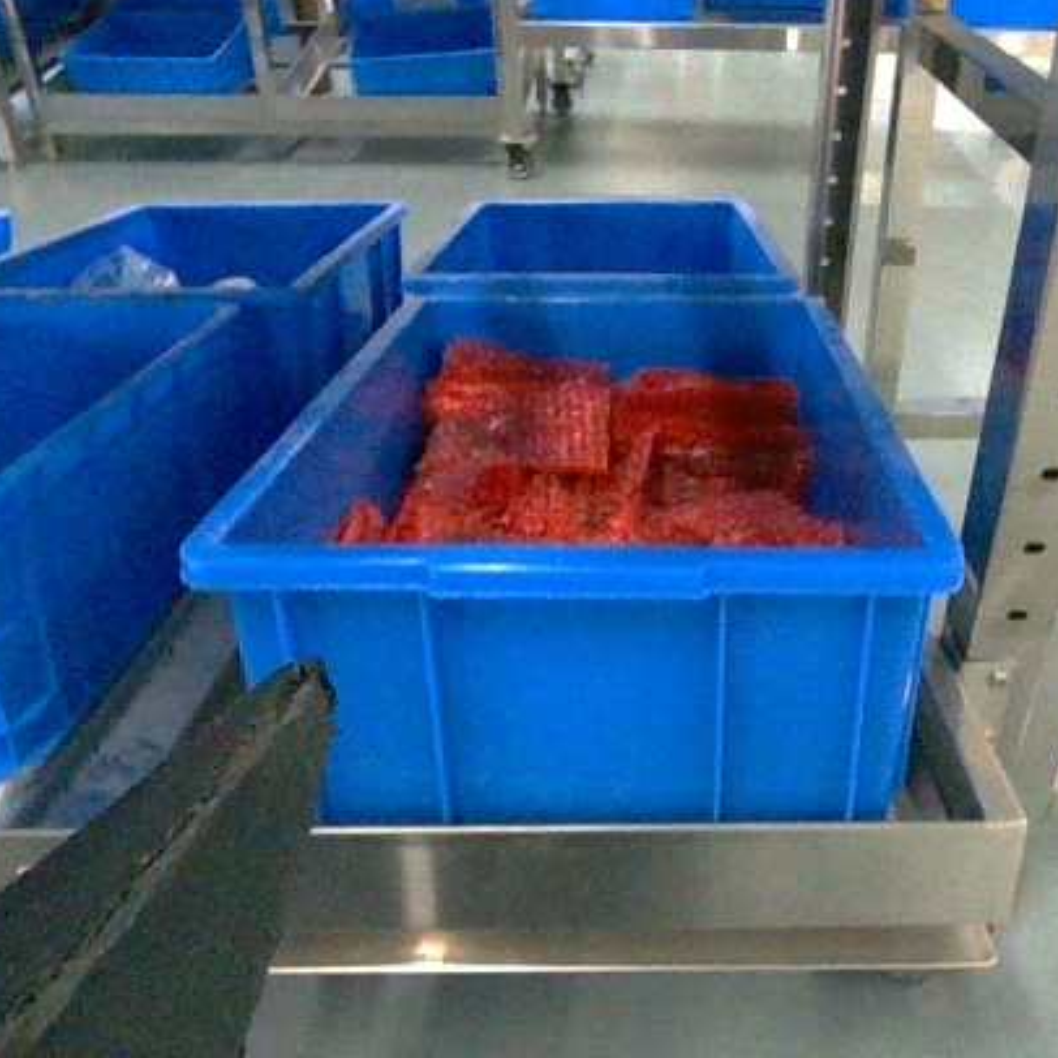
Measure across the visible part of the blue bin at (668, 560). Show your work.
Real size: about 34.0 cm
Edge pixels: (183, 560), (960, 560)
Size in the image = 960 - 183 = 777 px
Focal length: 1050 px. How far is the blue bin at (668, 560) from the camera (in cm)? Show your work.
Depth = focal length * real size / size in the image = 1050 * 34.0 / 777 = 45.9 cm
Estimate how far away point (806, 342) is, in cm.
85.0
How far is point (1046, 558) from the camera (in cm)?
58.9
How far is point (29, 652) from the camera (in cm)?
56.7
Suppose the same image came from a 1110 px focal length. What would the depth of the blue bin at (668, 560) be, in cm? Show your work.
Depth = focal length * real size / size in the image = 1110 * 34.0 / 777 = 48.6 cm
